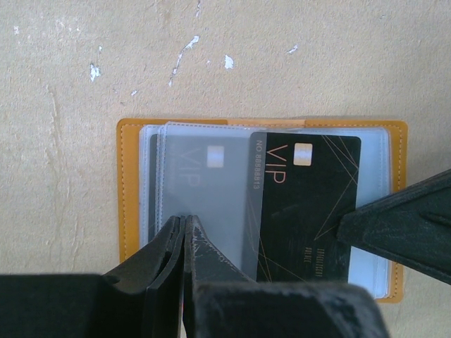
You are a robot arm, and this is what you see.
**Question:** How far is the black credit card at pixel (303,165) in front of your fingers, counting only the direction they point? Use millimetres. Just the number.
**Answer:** 27

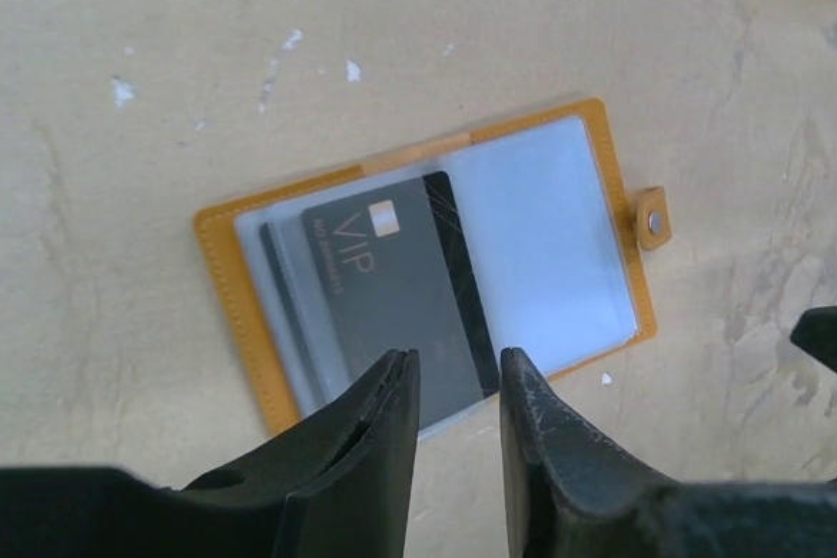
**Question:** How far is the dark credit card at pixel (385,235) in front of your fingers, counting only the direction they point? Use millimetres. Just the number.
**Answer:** 63

